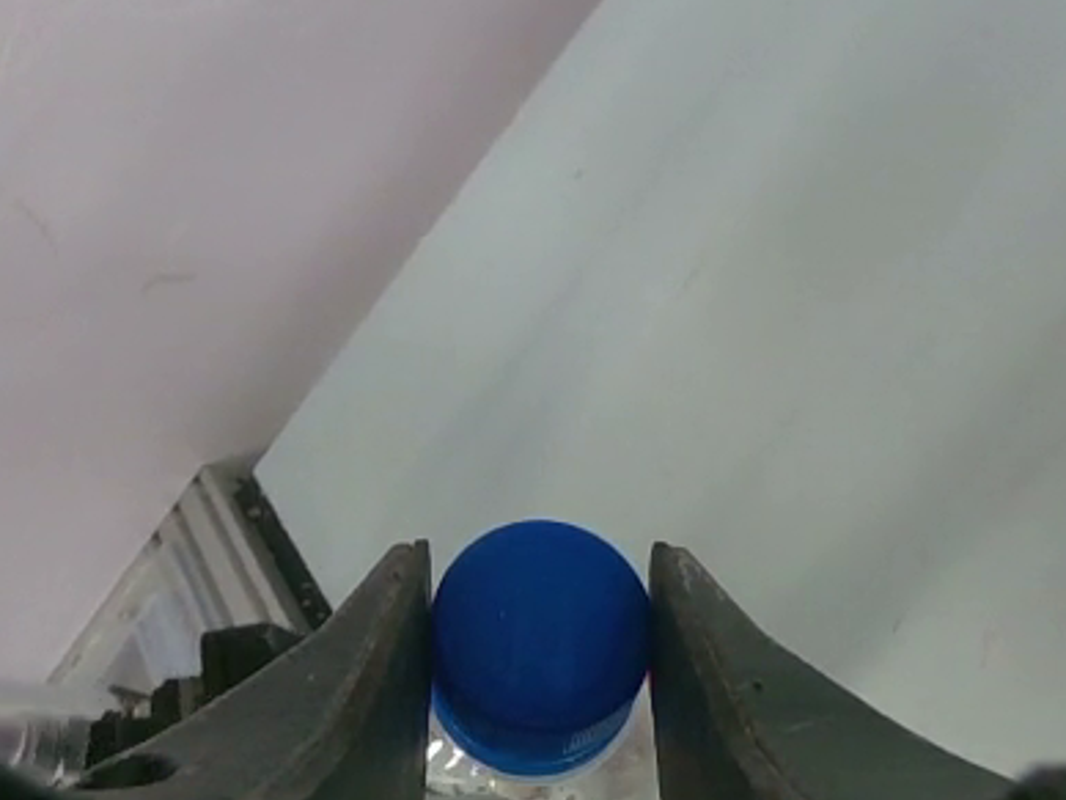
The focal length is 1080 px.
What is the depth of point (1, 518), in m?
0.82
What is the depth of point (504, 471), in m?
0.66
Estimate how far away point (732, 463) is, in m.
0.56
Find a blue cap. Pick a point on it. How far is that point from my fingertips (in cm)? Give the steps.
Where the fingertips would meet: pixel (544, 563), depth ≈ 14.9 cm
Blue cap: pixel (537, 611), depth ≈ 14.0 cm
Ahead = object depth − fingertip depth = 14.0 − 14.9 = -0.9 cm
Right of the fingertips ≈ -0.1 cm
Down from the fingertips ≈ 0.5 cm
Straight-line distance = √(ahead² + right² + down²) = √((-0.9)² + (-0.1)² + 0.5²) = 1.0 cm
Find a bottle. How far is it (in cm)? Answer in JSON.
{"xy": [537, 751], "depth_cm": 13.9}
